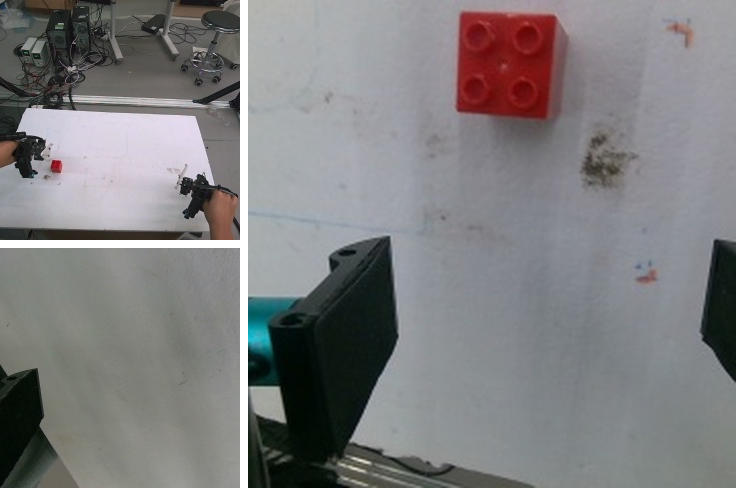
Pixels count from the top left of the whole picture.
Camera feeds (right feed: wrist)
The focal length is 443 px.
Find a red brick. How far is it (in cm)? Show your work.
Location: (512, 65)
Edges: (458, 61), (552, 67)
Size in the image = √((552 - 458)² + (67 - 61)²) = 94 px
Real size ≈ 3.0 cm
Distance from the camera = focal length · real size / size in the image = 443 · 3.0 / 94 = 14.1 cm
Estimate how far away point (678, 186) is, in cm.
17.6
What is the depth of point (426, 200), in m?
0.201
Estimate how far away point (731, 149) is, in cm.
16.9
